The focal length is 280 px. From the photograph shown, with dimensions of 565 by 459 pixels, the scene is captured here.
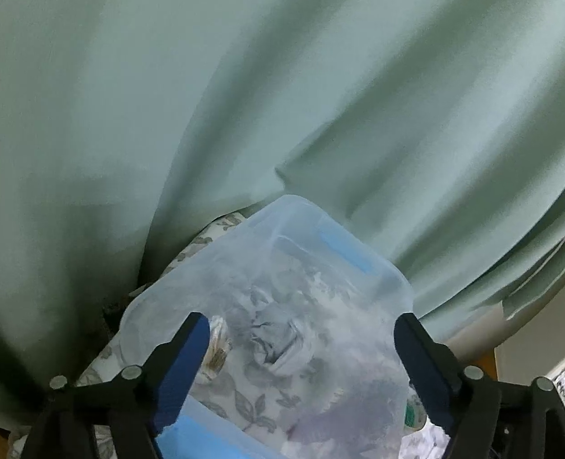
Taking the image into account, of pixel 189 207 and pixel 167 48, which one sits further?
pixel 189 207

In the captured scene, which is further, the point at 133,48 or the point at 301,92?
the point at 301,92

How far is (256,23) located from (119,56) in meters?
0.168

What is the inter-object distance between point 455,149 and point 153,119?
16.20 inches

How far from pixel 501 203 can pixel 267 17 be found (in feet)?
1.432

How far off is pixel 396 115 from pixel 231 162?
25.0 centimetres

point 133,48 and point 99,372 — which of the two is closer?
point 133,48

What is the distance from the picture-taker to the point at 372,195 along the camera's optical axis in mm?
420

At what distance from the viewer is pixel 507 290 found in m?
0.414

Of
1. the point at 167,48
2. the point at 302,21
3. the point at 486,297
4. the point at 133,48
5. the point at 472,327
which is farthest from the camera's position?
the point at 472,327

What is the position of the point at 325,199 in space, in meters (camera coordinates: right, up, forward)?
(0.072, 0.052, 0.465)

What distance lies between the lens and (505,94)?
0.909 ft

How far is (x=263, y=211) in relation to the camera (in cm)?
30.3

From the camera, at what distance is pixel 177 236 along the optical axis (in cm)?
47.3

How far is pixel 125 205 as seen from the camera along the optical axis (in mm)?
322

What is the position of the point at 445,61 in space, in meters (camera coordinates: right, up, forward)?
(0.221, 0.240, 0.284)

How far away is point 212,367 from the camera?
0.910 feet

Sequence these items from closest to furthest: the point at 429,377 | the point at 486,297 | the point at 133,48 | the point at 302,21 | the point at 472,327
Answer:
1. the point at 429,377
2. the point at 133,48
3. the point at 302,21
4. the point at 486,297
5. the point at 472,327

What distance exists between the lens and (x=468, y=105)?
0.302 metres

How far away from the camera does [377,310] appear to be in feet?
1.144

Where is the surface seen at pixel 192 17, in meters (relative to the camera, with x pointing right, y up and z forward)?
(-0.089, 0.200, 0.195)

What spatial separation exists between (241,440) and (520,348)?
61.1 cm

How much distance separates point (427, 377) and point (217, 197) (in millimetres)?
406
